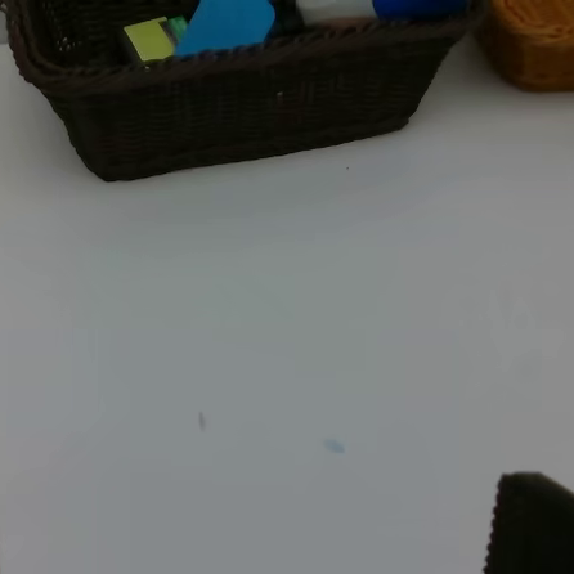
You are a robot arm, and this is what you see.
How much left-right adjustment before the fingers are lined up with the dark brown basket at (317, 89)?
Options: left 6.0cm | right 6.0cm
right 6.0cm
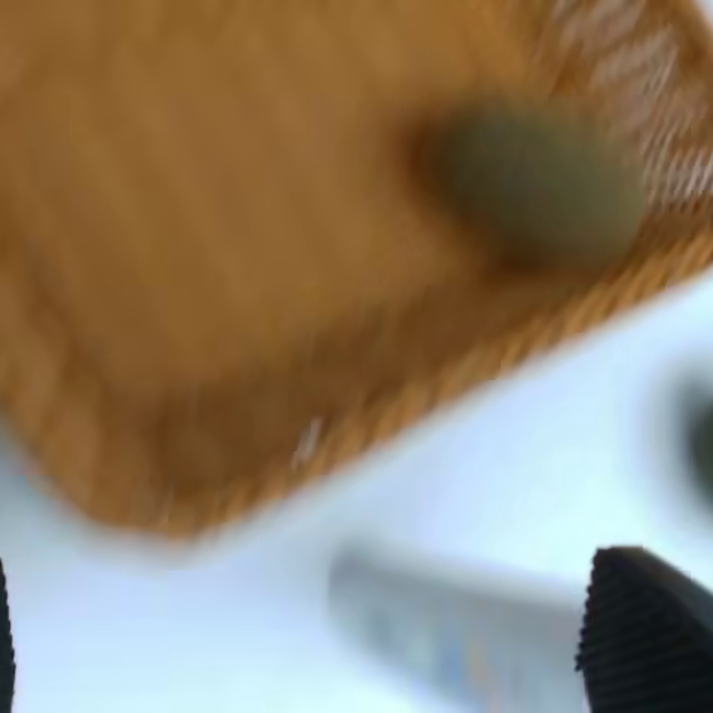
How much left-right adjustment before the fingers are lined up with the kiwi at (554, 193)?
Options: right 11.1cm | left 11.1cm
right 11.1cm
